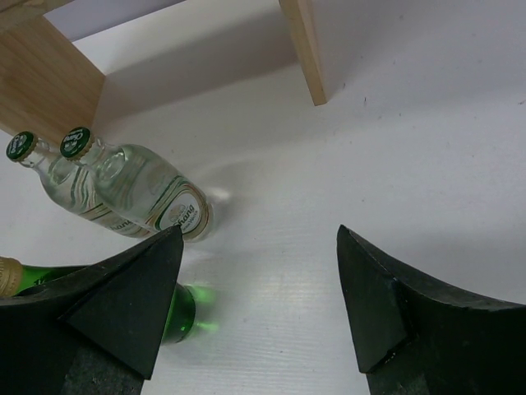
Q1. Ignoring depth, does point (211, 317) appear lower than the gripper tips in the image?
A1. Yes

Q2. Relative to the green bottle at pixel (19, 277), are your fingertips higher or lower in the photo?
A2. Higher

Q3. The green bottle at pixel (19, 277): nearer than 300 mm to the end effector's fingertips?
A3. Yes

